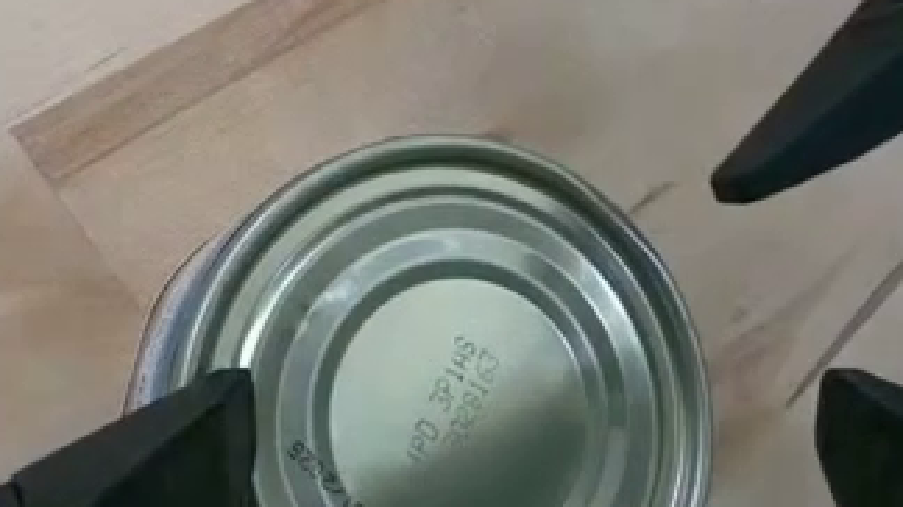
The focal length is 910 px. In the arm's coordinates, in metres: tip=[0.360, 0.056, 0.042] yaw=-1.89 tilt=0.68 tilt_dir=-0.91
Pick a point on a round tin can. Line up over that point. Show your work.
Round tin can: pixel (436, 296)
Spot straight below the gripper: (485, 406)
Gap right in the image ≈ -0.007 m
Gap up in the image ≈ 0.015 m
Image right, in the arm's axes = (cos(yaw), sin(yaw)) = (cos(-1.89), sin(-1.89)) = (-0.314, -0.949)
Image up, in the arm's axes = (-sin(yaw), cos(yaw)) = (0.949, -0.314)
Move = gap right × image right + gap up × image up = -0.007 × (-0.314, -0.949) + 0.015 × (0.949, -0.314) = (0.016, 0.002) m
New position = tip + move = (0.360, 0.056) + (0.016, 0.002) = (0.376, 0.058) m
Length of the move = √(0.016² + 0.002²) = 0.016 m
Lined up to begin with (within 0.02 m)? 0.016 < 0.02, so yes
